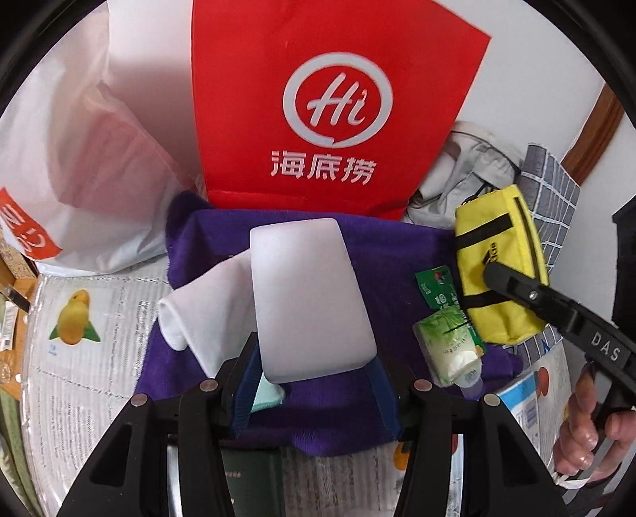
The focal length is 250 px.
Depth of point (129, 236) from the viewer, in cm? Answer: It's about 17.6 cm away.
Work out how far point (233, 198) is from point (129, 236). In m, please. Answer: Roughly 0.112 m in a straight line.
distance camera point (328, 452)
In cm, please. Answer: Around 14.9 cm.
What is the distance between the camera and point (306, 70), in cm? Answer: It's about 12.7 cm away.
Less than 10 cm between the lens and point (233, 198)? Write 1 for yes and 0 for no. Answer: 0
